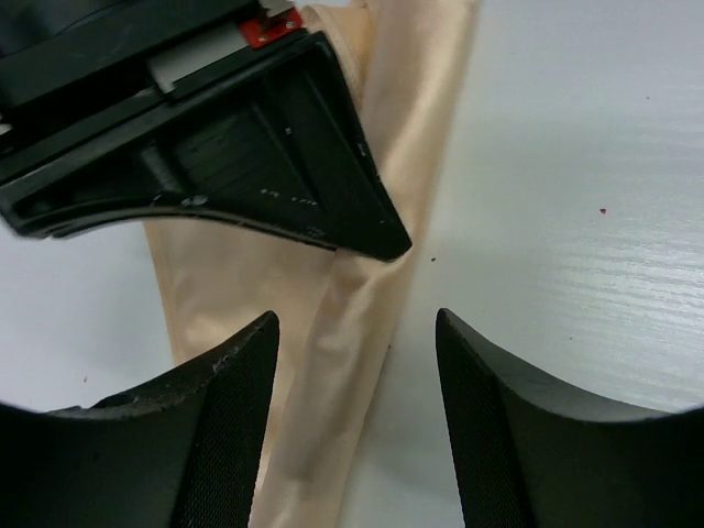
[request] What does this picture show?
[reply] A black robotic gripper tip is touching a folded piece of peach-coloured cloth on a pale surface, with two dark ridged fingers in the foreground.
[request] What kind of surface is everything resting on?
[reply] A smooth, whitish tabletop-like surface
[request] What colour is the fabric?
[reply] The fabric is a light peach or beige colour.
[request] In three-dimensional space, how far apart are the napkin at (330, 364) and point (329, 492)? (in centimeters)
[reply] 5.3 centimetres
